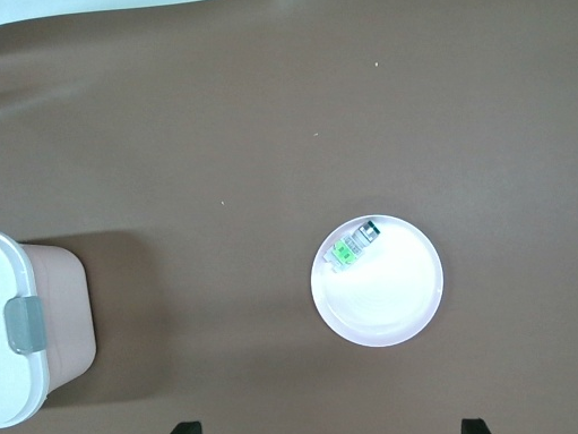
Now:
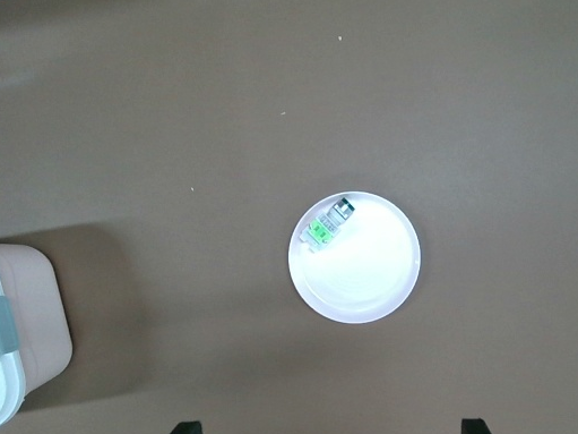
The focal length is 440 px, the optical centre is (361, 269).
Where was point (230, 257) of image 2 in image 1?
[254, 272]
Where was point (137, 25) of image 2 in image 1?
[183, 44]
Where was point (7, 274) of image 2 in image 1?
[41, 274]
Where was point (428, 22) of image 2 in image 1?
[465, 52]
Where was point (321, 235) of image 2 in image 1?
[345, 256]
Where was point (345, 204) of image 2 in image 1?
[371, 227]
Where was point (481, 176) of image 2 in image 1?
[509, 206]
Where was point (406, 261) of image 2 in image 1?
[428, 287]
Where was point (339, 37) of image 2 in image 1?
[376, 63]
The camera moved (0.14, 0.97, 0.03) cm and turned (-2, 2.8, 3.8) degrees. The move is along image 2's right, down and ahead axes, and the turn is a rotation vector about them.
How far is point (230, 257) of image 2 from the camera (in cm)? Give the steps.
In image 1: (254, 272)
Lens distortion: small
Corrected for the turn = (254, 272) rotated by (2, -2.8, -3.8) degrees = (231, 264)
Disparity in y = 264 - 257 = 7 px, too small to triangulate
Estimated depth: about 63.0 cm
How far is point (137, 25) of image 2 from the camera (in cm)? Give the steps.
In image 1: (183, 44)
Lens distortion: small
Corrected for the turn = (183, 44) rotated by (2, -2.8, -3.8) degrees = (138, 33)
Disparity in y = 33 - 25 = 8 px, too small to triangulate
Estimated depth: about 59.8 cm
